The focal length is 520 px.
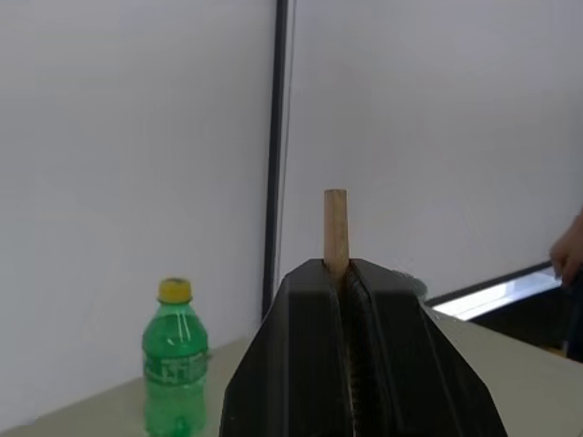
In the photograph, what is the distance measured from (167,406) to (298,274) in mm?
436

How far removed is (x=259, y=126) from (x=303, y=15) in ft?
0.657

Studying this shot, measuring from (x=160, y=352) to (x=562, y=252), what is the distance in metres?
0.885

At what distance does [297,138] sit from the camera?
0.935 metres

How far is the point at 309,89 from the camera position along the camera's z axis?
92.4 centimetres

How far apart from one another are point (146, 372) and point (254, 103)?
0.512 metres

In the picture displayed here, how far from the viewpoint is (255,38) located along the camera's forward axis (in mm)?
829

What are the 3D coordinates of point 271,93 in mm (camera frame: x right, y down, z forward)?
(-34, -206, 871)

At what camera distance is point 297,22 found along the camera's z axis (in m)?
0.872

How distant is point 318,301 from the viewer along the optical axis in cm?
7.3

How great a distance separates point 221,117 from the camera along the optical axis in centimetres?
82.2

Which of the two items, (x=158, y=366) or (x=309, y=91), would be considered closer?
(x=158, y=366)

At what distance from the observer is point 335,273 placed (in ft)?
0.297

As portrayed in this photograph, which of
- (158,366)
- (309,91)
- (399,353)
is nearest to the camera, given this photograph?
(399,353)

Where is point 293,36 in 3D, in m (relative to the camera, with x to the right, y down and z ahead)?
(0.003, -0.302, 0.874)

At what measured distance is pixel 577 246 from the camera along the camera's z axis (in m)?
1.026

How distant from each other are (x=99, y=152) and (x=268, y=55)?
32.3 cm

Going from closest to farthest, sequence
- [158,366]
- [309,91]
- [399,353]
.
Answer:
[399,353]
[158,366]
[309,91]

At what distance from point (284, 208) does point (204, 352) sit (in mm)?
513

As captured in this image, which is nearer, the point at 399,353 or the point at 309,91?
the point at 399,353

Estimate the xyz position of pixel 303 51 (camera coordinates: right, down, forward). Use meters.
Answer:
(0.021, -0.283, 0.897)

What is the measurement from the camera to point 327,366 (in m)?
0.063
